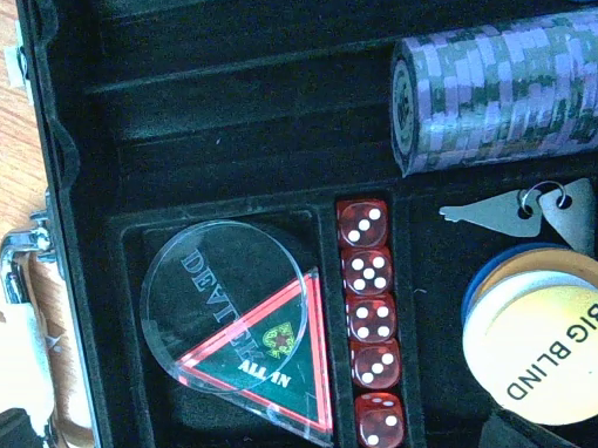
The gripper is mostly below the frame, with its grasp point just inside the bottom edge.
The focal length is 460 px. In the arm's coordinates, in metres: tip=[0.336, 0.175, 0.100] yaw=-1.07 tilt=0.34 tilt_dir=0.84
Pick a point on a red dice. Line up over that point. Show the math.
Red dice: pixel (381, 422)
Spot straight below the gripper: (282, 338)
Offset right in the image ~ 0.035 m
Offset up in the image ~ -0.027 m
Image right, in the arm's axes = (cos(yaw), sin(yaw)) = (cos(-1.07), sin(-1.07)) = (0.480, -0.877)
Image up, in the arm's axes = (-sin(yaw), cos(yaw)) = (0.877, 0.480)
Move = offset right * image right + offset up * image up = 0.035 * (0.480, -0.877) + (-0.027) * (0.877, 0.480) = (-0.007, -0.044) m
New position = tip + move = (0.336, 0.175) + (-0.007, -0.044) = (0.329, 0.131) m
Distance to move = sqrt((-0.007)**2 + (-0.044)**2) = 0.045 m
Lined up before the move (within 0.02 m)? 0.045 >= 0.02, so no
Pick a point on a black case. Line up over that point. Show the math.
Black case: pixel (190, 107)
Spot straight below the gripper: (282, 338)
Offset right in the image ~ -0.035 m
Offset up in the image ~ 0.083 m
Image right, in the arm's axes = (cos(yaw), sin(yaw)) = (cos(-1.07), sin(-1.07)) = (0.480, -0.877)
Image up, in the arm's axes = (-sin(yaw), cos(yaw)) = (0.877, 0.480)
Move = offset right * image right + offset up * image up = -0.035 * (0.480, -0.877) + 0.083 * (0.877, 0.480) = (0.056, 0.071) m
New position = tip + move = (0.336, 0.175) + (0.056, 0.071) = (0.392, 0.246) m
Distance to move = sqrt(0.056**2 + 0.071**2) = 0.090 m
Lined up before the move (within 0.02 m)? 0.090 >= 0.02, so no
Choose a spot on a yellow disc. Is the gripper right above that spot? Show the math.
Yellow disc: pixel (558, 341)
Spot straight below the gripper: (282, 338)
Offset right in the image ~ 0.088 m
Offset up in the image ~ 0.005 m
Image right, in the arm's axes = (cos(yaw), sin(yaw)) = (cos(-1.07), sin(-1.07)) = (0.480, -0.877)
Image up, in the arm's axes = (-sin(yaw), cos(yaw)) = (0.877, 0.480)
Move = offset right * image right + offset up * image up = 0.088 * (0.480, -0.877) + 0.005 * (0.877, 0.480) = (0.047, -0.075) m
New position = tip + move = (0.336, 0.175) + (0.047, -0.075) = (0.383, 0.100) m
Distance to move = sqrt(0.047**2 + (-0.075)**2) = 0.089 m
Lined up (within 0.02 m)? 0.089 >= 0.02, so no
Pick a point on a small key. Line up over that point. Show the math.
Small key: pixel (501, 212)
Spot straight below the gripper: (282, 338)
Offset right in the image ~ 0.076 m
Offset up in the image ~ 0.046 m
Image right, in the arm's axes = (cos(yaw), sin(yaw)) = (cos(-1.07), sin(-1.07)) = (0.480, -0.877)
Image up, in the arm's axes = (-sin(yaw), cos(yaw)) = (0.877, 0.480)
Move = offset right * image right + offset up * image up = 0.076 * (0.480, -0.877) + 0.046 * (0.877, 0.480) = (0.077, -0.045) m
New position = tip + move = (0.336, 0.175) + (0.077, -0.045) = (0.413, 0.130) m
Distance to move = sqrt(0.077**2 + (-0.045)**2) = 0.089 m
Lined up before the move (within 0.02 m)? 0.089 >= 0.02, so no
